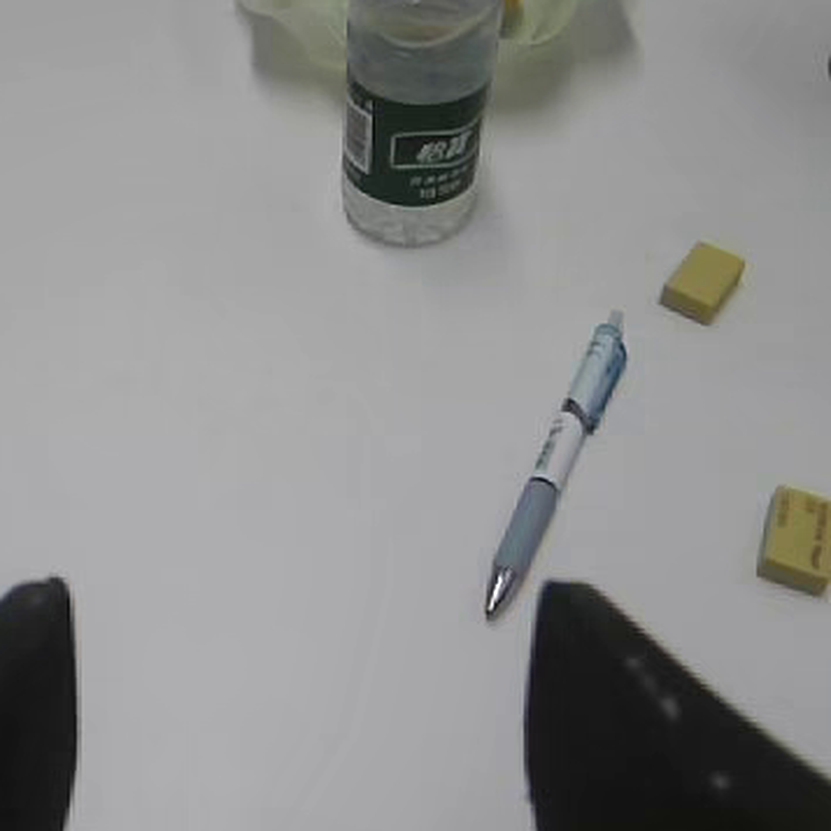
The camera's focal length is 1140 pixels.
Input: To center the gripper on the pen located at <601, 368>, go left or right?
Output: Right!
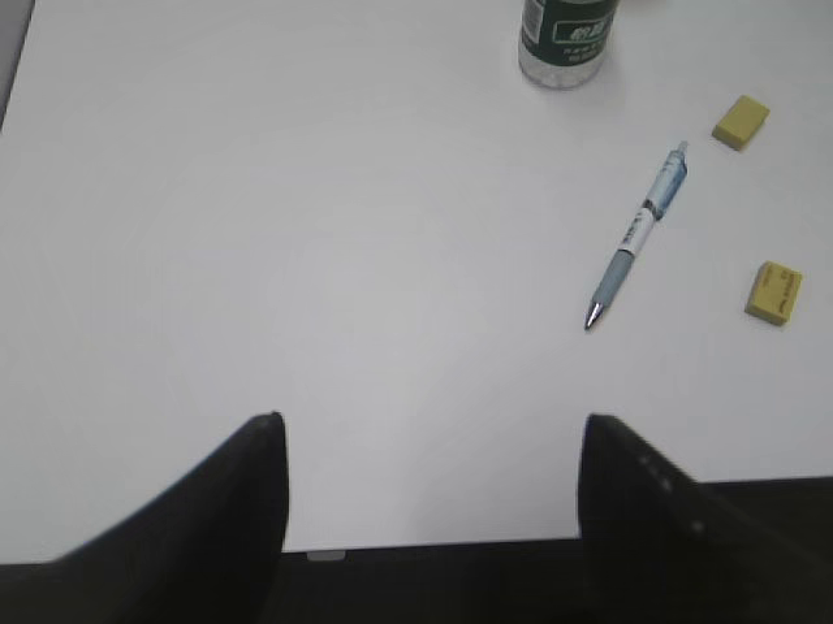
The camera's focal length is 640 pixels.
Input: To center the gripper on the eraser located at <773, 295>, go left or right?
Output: Right!
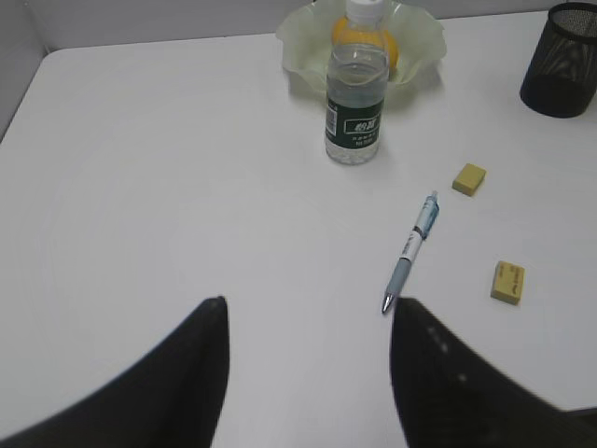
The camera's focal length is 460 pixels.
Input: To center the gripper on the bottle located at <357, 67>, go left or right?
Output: Right!
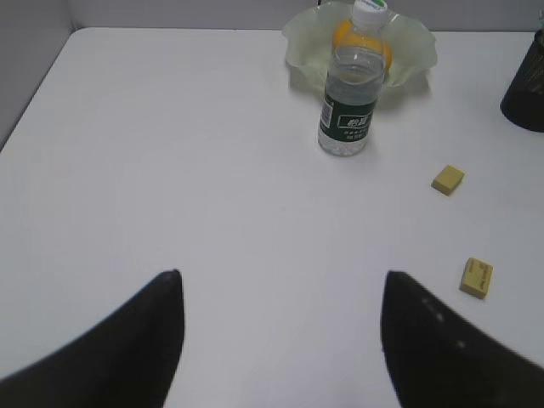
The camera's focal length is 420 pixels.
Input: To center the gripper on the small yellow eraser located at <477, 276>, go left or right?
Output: Right!
